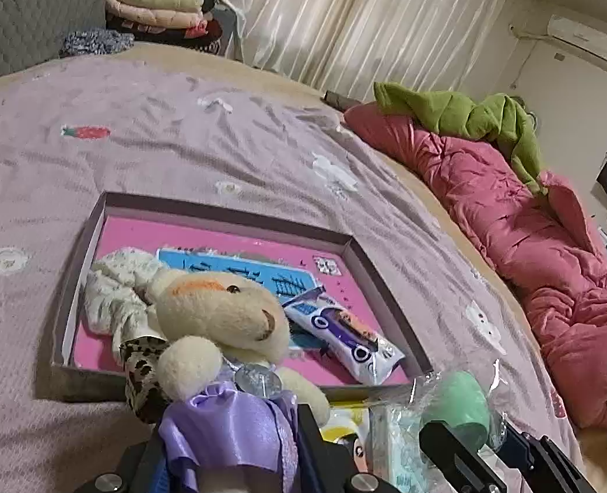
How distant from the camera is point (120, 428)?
0.564ft

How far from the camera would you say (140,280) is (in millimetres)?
251

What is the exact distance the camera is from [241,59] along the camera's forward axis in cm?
254.4

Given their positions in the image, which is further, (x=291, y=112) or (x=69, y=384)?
(x=291, y=112)

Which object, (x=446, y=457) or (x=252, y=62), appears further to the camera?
(x=252, y=62)

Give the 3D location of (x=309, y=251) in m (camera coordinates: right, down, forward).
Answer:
(0.008, 0.006, 0.442)

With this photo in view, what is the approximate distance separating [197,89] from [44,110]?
40.7cm

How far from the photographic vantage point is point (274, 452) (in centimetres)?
8.4

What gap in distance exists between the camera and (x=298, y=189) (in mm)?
537

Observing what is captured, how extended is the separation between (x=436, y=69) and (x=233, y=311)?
342.5 centimetres

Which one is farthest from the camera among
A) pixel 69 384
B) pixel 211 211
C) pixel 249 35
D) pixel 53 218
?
pixel 249 35

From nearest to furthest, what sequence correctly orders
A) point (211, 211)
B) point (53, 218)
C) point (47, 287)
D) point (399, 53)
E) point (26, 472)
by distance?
1. point (26, 472)
2. point (47, 287)
3. point (53, 218)
4. point (211, 211)
5. point (399, 53)

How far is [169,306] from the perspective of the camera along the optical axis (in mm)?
118

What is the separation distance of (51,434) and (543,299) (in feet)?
2.831

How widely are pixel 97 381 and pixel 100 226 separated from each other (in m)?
0.192

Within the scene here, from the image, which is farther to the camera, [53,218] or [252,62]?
[252,62]

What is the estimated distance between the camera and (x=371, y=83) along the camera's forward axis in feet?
9.262

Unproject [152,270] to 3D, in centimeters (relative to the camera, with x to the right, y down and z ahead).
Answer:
(-11.7, 1.6, 26.2)

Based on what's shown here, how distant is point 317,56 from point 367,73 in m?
0.445

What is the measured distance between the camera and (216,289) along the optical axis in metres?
0.124

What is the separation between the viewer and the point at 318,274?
40.7cm

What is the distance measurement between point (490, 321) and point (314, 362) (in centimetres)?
39.0

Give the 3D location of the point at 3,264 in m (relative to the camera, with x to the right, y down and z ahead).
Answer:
(-0.248, 0.002, 0.223)
